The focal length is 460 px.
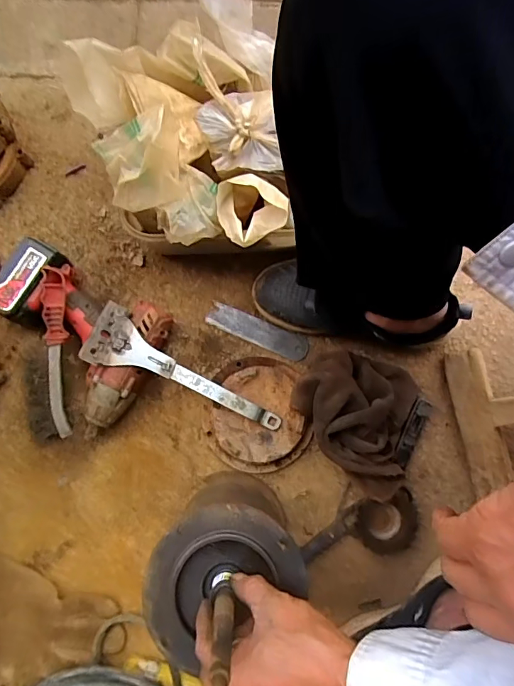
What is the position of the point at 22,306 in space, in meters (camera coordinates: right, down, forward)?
(-0.300, -0.047, 0.582)

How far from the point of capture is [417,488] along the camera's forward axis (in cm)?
62.7

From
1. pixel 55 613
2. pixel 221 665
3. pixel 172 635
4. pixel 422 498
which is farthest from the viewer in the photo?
pixel 422 498

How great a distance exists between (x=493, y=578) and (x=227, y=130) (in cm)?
49.2

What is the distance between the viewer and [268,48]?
0.571 m

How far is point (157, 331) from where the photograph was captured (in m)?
0.600

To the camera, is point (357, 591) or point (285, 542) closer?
point (285, 542)

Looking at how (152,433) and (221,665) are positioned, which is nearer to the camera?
(221,665)

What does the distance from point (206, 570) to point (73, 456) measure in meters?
0.283

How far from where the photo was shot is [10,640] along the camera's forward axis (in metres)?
0.578

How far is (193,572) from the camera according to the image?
16.84 inches

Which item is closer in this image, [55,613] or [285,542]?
[285,542]

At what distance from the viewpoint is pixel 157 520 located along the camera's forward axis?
2.005 ft

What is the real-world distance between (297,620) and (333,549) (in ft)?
0.979

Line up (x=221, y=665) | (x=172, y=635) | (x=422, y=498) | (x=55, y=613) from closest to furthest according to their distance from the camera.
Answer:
1. (x=221, y=665)
2. (x=172, y=635)
3. (x=55, y=613)
4. (x=422, y=498)

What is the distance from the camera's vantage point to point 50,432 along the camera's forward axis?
61.2cm

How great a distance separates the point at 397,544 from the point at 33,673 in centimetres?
47.9

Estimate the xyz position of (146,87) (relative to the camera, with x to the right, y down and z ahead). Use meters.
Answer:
(-0.128, -0.296, 0.521)

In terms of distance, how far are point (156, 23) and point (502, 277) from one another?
75.0cm

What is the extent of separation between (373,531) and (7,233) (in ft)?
2.164

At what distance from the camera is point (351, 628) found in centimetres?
59.6

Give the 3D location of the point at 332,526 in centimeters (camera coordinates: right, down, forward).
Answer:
(10.1, 24.5, 61.9)

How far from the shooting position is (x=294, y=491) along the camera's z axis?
61.8 centimetres
